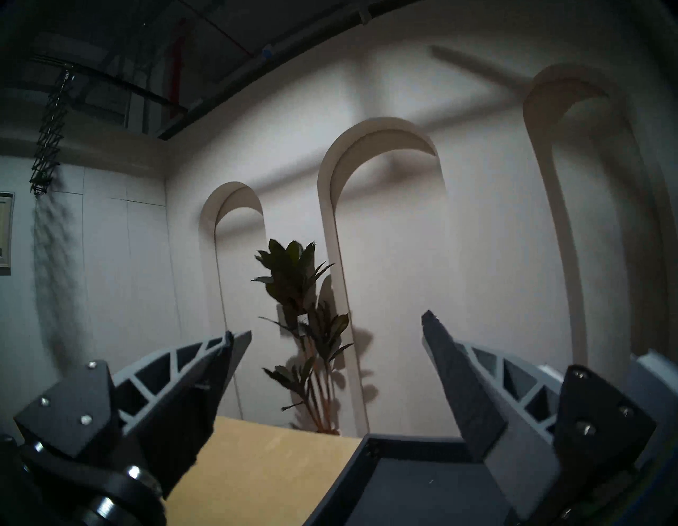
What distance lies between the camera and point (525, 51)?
1.154 metres

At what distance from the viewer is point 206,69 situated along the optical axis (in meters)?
3.504

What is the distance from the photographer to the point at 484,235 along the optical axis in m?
1.310

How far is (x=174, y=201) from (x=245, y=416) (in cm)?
221.6

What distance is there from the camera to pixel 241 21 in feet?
9.243

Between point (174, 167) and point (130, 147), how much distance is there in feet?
1.492

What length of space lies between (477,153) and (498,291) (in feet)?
2.449

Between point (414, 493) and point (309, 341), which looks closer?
point (414, 493)

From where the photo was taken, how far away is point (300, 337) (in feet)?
5.310

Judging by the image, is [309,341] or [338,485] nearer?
[338,485]

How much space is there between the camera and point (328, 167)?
1816mm

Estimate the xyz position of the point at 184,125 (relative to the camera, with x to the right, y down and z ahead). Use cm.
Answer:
(-154.9, -142.2, 240.6)

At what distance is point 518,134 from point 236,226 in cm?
221.8

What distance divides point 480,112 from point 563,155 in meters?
0.566

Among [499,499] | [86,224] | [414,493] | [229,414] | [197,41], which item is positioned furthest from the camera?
[197,41]

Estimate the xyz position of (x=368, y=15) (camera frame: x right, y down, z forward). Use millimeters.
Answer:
(228, -1737, 1518)

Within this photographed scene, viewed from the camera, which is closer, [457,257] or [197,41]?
[457,257]

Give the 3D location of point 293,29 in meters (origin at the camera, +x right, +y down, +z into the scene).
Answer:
(-0.587, -3.237, 3.065)

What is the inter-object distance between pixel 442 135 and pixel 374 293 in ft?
3.509

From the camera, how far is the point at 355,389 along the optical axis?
171.7cm

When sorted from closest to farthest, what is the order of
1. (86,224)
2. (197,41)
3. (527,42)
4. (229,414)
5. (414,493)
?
(414,493) → (527,42) → (86,224) → (229,414) → (197,41)

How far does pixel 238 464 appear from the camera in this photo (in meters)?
0.637

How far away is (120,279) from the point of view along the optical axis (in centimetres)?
194.5
